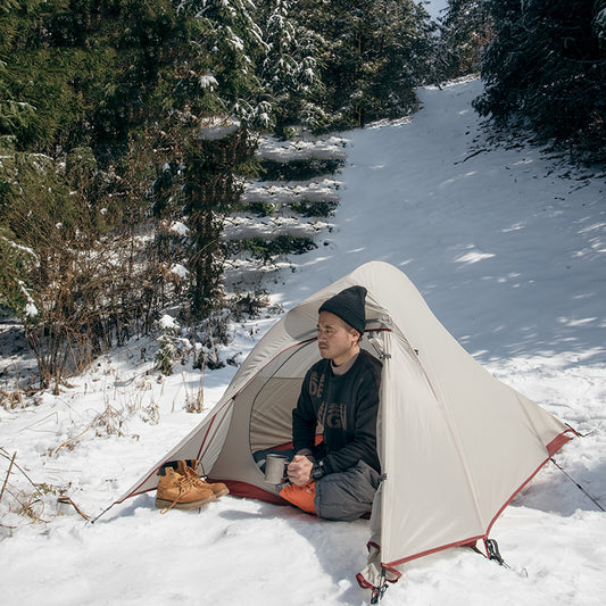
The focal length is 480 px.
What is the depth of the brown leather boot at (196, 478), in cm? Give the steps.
Edges: (178, 461), (227, 494)
Physical size ≈ 40.3 cm
Apparent size = √((227 − 178)² + (494 − 461)²) = 59 px
Depth = focal length × physical size / apparent size = 480 × 40.3 / 59 = 327.9 cm
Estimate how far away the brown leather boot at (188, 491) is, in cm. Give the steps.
Edges: (156, 495), (215, 495)
Physical size ≈ 38.3 cm
Apparent size = 215 − 156 = 59 px
Depth = focal length × physical size / apparent size = 480 × 38.3 / 59 = 311.6 cm
